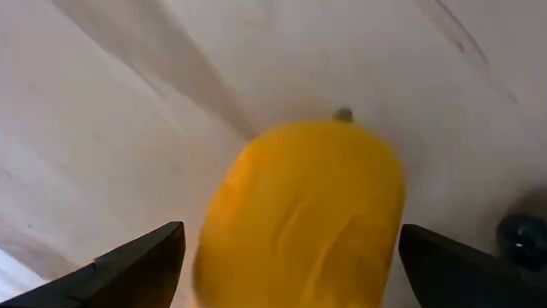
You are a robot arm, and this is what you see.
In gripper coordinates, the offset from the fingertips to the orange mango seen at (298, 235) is 3 mm left, 14 mm up and 22 mm back.
